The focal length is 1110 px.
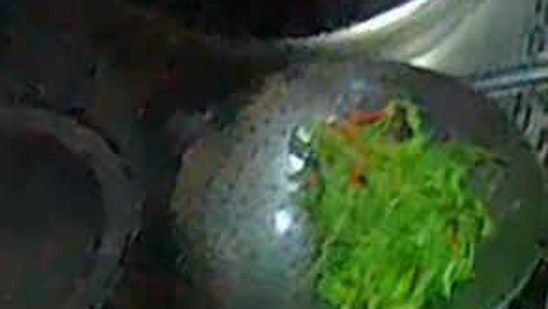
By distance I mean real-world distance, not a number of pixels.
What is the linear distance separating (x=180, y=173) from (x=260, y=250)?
0.301 ft

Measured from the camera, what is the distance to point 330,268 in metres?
0.885

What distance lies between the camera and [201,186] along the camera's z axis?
0.914 metres

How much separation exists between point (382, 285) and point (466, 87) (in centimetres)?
20.7

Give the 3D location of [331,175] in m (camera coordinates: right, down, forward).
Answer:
(0.049, 0.017, 0.932)

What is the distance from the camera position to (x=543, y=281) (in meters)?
0.864

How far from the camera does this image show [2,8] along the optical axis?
952mm

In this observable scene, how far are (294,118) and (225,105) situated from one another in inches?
2.35

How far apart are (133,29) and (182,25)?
0.041 m

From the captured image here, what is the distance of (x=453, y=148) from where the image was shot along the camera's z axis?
3.108 feet

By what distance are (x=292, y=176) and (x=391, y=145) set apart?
0.090 meters

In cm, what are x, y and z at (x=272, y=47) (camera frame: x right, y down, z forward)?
(-0.1, -9.4, 98.7)

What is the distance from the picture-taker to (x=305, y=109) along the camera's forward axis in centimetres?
96.3

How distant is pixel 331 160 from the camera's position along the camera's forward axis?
94.2 cm

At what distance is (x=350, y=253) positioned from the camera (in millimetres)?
889

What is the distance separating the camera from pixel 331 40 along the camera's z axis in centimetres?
102.9

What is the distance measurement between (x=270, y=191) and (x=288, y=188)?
0.016 meters

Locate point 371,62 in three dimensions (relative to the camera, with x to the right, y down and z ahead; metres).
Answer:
(0.085, -0.081, 0.975)
